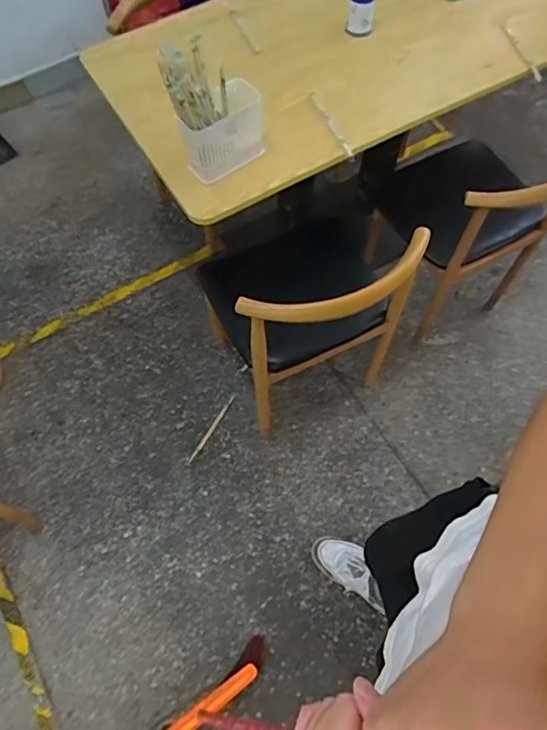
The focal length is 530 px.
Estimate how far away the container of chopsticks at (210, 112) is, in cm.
94.8
